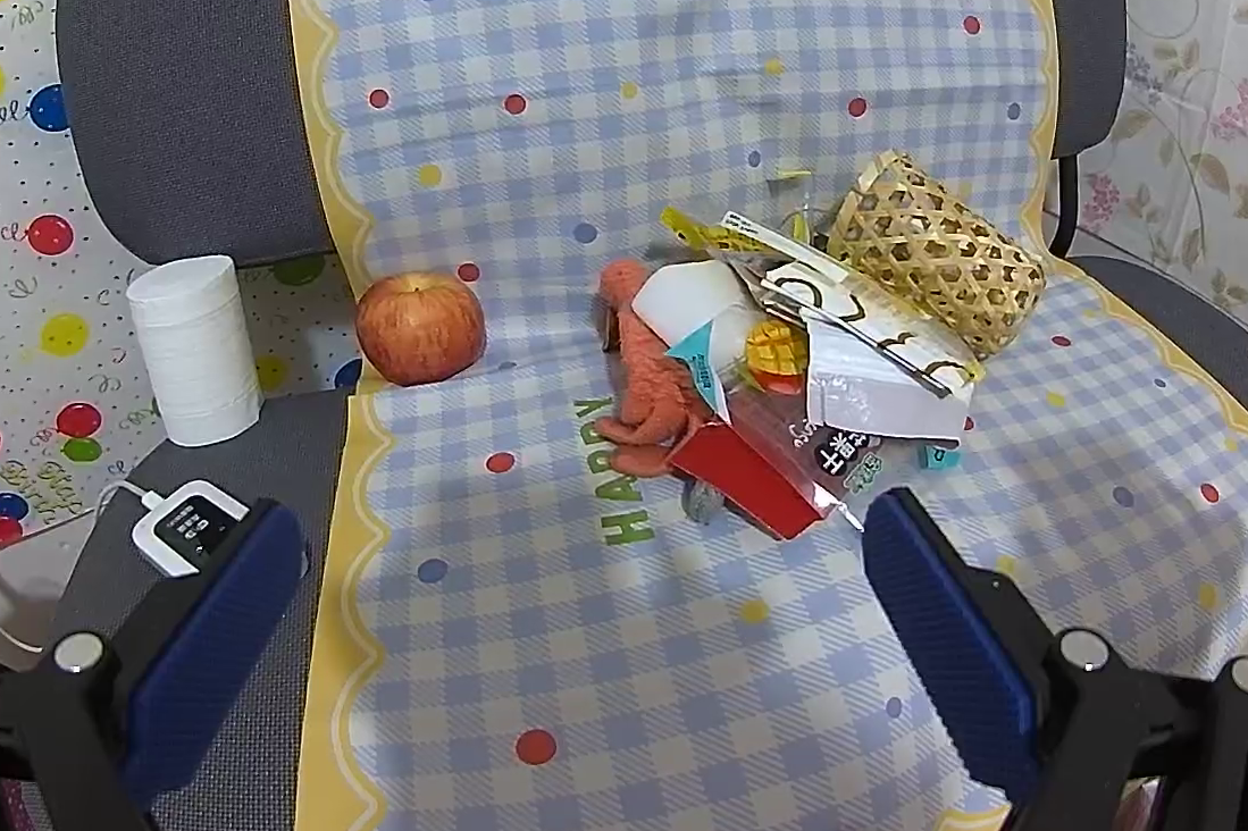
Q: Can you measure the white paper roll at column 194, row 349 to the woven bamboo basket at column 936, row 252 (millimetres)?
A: 453mm.
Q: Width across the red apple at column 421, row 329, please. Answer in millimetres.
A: 82mm.
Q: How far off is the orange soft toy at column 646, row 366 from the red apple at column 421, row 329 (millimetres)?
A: 150mm.
